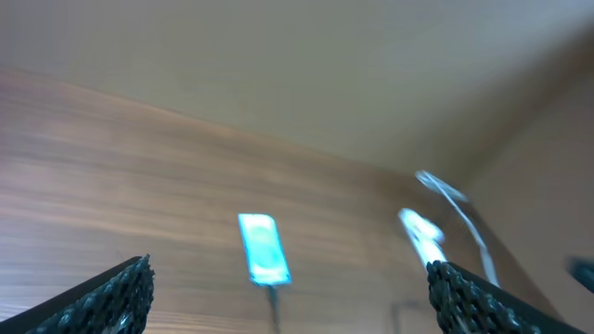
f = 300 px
width across the phone seen at (x=263, y=246): 0.073 meters
